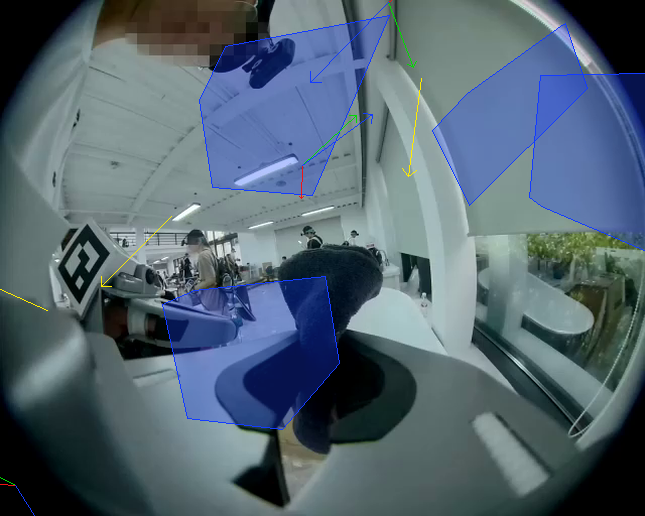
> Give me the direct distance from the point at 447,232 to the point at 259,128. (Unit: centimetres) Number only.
233.9
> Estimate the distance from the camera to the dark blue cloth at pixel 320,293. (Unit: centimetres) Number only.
8.2
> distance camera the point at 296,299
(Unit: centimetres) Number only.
9.5
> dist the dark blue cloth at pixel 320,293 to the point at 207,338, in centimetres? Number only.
12.4
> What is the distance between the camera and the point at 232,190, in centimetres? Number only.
309.8
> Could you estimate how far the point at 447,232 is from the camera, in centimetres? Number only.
65.8
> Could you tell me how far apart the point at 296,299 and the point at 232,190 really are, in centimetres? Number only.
395.0
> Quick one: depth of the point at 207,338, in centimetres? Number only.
11.2
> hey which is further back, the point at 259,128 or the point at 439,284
point at 259,128
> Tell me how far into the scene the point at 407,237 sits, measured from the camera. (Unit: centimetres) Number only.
169.9
